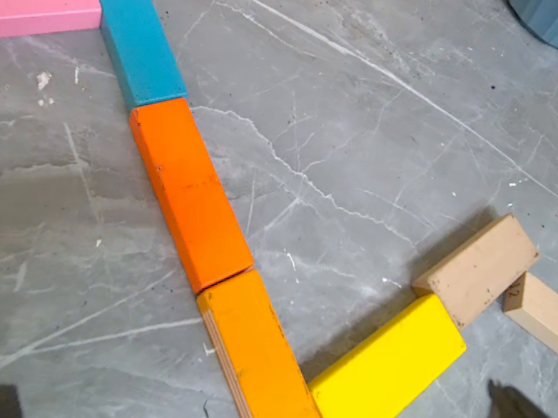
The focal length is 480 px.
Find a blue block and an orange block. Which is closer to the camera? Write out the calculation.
Blue block: pixel (133, 32), depth ≈ 25.8 cm
Orange block: pixel (214, 252), depth ≈ 22.0 cm
Comparison: 22.0 < 25.8
Closer: orange block
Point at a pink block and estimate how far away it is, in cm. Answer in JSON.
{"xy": [23, 2], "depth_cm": 24.1}
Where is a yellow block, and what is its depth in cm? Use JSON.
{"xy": [380, 376], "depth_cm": 22.0}
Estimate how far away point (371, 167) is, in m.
0.295
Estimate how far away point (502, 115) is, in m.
0.367
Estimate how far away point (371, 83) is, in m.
0.329
